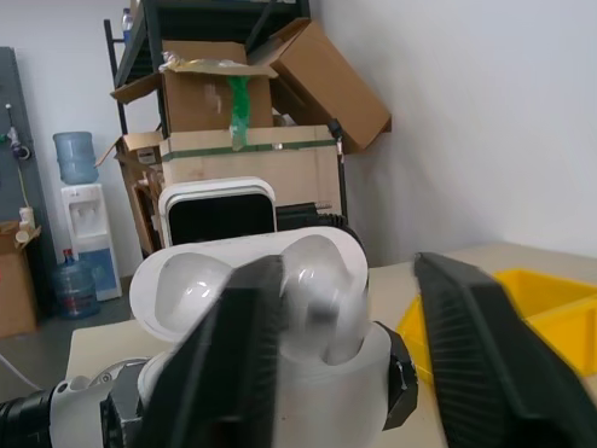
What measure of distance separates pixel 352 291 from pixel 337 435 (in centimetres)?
3.3

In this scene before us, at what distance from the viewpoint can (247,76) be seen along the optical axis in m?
1.111

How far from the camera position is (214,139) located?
3.471ft

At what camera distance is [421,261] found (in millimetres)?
90

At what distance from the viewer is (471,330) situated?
0.068 m

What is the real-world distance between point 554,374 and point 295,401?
5.4cm

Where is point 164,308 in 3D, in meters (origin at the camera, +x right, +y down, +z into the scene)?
(-0.031, 0.020, 0.111)

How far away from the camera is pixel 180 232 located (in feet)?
0.670

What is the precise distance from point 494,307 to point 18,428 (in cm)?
24.8

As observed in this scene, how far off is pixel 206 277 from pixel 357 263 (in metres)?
0.038

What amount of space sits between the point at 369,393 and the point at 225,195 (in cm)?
12.6

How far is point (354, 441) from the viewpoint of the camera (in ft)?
0.344

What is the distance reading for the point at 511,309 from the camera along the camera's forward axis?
0.070m

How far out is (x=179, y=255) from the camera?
0.380 ft

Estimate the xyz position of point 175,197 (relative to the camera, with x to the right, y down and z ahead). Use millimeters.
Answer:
(-51, -11, 200)

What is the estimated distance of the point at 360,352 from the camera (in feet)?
0.333

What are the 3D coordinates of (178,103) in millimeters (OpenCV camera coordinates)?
(-269, -270, 1094)

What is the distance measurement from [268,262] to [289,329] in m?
0.020
